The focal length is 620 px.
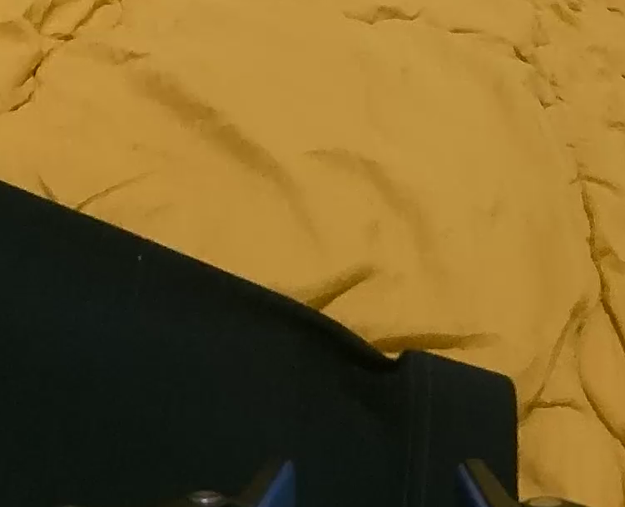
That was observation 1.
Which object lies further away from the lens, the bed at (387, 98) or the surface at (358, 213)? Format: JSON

{"result": "bed at (387, 98)"}

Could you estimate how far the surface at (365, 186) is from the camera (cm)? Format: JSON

{"result_cm": 30.0}

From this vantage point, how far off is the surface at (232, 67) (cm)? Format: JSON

{"result_cm": 35.5}

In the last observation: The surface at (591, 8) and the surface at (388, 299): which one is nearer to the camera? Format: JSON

{"result": "surface at (388, 299)"}

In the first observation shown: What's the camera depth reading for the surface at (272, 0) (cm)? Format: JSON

{"result_cm": 44.1}

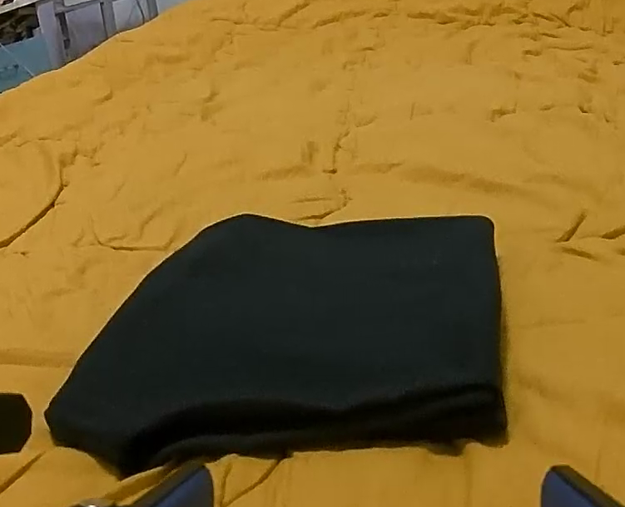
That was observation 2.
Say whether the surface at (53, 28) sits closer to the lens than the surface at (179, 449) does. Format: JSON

{"result": false}

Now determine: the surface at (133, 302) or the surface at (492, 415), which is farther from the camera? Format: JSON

{"result": "surface at (133, 302)"}

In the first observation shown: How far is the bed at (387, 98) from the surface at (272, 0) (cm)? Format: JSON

{"result_cm": 14.7}

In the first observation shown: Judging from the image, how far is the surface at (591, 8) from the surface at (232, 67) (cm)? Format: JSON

{"result_cm": 52.3}

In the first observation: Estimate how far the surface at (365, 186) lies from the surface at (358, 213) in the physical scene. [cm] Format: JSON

{"result_cm": 2.1}

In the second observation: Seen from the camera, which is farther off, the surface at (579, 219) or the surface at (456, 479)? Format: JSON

{"result": "surface at (579, 219)"}

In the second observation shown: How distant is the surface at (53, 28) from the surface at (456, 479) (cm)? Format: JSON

{"result_cm": 215.3}

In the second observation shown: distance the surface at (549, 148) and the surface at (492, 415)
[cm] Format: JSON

{"result_cm": 42.5}

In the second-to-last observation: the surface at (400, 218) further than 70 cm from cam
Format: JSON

{"result": false}

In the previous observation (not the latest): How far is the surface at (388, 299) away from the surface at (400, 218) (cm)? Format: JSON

{"result_cm": 5.2}

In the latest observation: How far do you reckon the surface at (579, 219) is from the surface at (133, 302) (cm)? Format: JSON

{"result_cm": 34.9}

